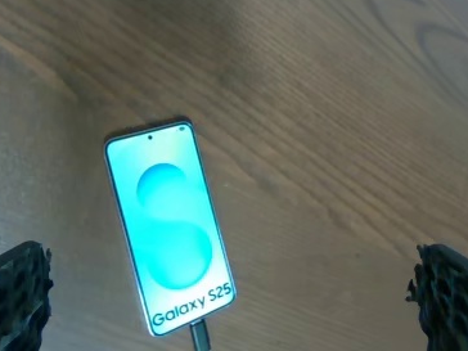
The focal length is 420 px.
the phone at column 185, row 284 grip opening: 68 mm
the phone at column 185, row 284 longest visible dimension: 147 mm
